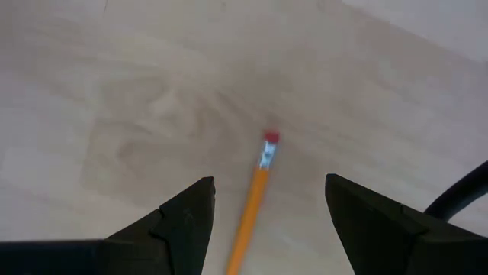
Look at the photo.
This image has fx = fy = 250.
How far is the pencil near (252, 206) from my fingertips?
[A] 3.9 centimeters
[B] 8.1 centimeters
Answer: [A] 3.9 centimeters
